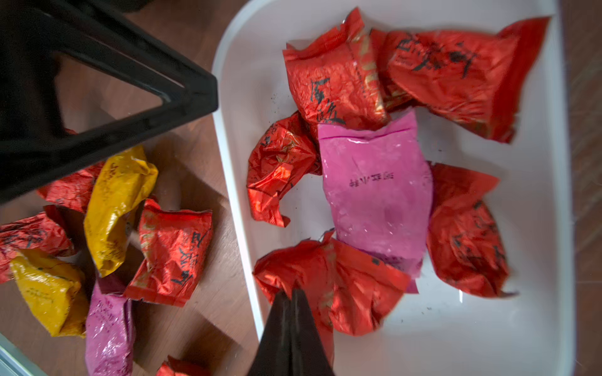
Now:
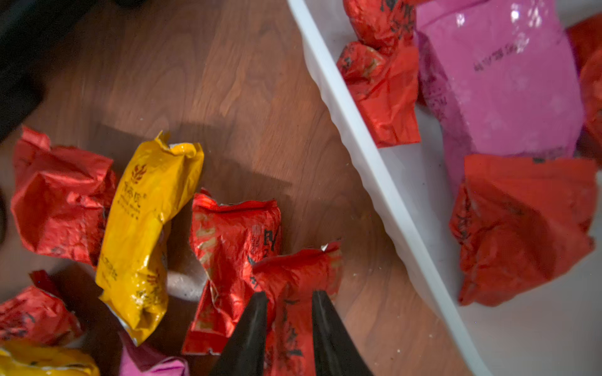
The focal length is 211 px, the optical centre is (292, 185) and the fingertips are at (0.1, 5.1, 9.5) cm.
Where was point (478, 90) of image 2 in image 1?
[348, 201]
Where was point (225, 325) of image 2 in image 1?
[156, 286]
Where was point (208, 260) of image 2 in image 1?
[146, 246]
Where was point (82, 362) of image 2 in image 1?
[68, 276]
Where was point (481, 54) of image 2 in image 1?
[361, 173]
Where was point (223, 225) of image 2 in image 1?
[162, 224]
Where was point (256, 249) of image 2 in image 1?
[185, 244]
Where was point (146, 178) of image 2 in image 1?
[114, 180]
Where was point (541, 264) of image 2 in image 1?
[352, 324]
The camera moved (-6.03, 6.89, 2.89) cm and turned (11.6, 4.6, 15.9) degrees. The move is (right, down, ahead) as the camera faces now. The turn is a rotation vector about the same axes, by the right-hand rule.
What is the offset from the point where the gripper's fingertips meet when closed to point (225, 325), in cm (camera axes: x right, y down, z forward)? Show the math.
Match in image 1: (156, 286)
Lens distortion: small
Corrected for the turn = (156, 286) rotated by (-11.6, -4.6, -15.9) degrees = (154, 399)
Disparity in y = 399 - 325 = 74 px
Pixels from centre = 399 - 185 = 214 px
Depth = (focal length * move down - pixels from centre * move ahead) / disparity = (211 * 6.89 - 214 * 2.89) / 74 = (1453.79 - 618.46) / 74 = 835.33 / 74 = 11.3 cm
Right of the camera ~ -3.5 cm
Down from the camera ~ 7.0 cm
From the fingertips = (right, down, depth) - fingertips = (-3.5, 7.0, 11.3) - (0.1, 5.1, 9.5) = (-3.6, 1.9, 1.8) cm
Between the fingers? no
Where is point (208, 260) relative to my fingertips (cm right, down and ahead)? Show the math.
Match in image 1: (146, 246)
Lens distortion: small
Corrected for the turn = (146, 246) rotated by (-11.6, -4.6, -15.9) degrees = (135, 350)
Disparity in y = 350 - 260 = 90 px
Pixels from centre = 350 - 185 = 165 px
Depth = (focal length * move down - pixels from centre * move ahead) / disparity = (211 * 6.89 - 165 * 2.89) / 90 = (1453.79 - 476.85) / 90 = 976.94 / 90 = 10.9 cm
Right of the camera ~ -4.3 cm
Down from the camera ~ 3.6 cm
From the fingertips = (right, down, depth) - fingertips = (-4.3, 3.6, 10.9) - (0.1, 5.1, 9.5) = (-4.4, -1.5, 1.4) cm
Between the fingers? no
